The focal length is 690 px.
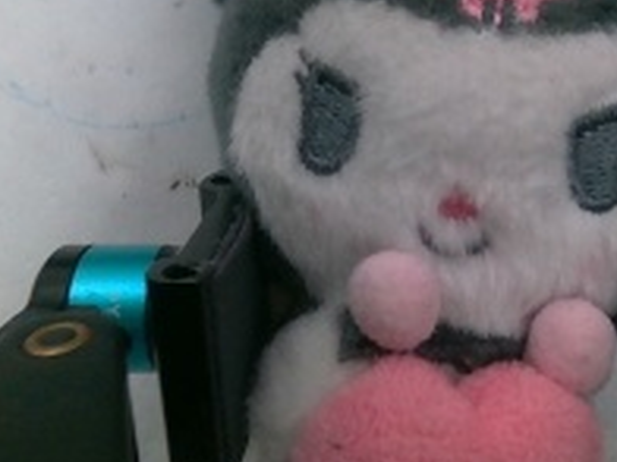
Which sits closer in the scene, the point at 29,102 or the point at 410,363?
the point at 410,363

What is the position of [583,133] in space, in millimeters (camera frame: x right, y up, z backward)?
(25, 9, -60)

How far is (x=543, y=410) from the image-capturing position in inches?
2.29

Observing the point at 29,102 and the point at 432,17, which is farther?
the point at 29,102

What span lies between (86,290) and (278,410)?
0.083 feet

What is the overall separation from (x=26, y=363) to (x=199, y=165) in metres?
0.064

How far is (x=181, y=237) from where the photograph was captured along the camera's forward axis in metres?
0.124

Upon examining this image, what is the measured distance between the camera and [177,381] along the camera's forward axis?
0.238 feet

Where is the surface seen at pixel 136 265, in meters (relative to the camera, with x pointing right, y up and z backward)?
(-0.019, -0.004, -0.081)

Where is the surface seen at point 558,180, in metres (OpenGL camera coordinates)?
(0.023, 0.005, -0.061)

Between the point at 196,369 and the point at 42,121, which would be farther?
the point at 42,121

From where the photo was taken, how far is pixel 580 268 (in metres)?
0.063

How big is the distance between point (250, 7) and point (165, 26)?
0.205ft

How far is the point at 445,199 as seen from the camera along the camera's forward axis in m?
0.062

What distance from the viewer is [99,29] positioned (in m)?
0.128

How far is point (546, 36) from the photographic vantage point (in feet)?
0.198

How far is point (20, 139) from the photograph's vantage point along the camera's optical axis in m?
0.129

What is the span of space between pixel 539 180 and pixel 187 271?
0.036 m

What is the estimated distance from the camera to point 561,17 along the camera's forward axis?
0.061 meters

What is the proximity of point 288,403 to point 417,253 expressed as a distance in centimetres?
2.1

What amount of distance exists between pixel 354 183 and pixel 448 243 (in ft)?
0.034
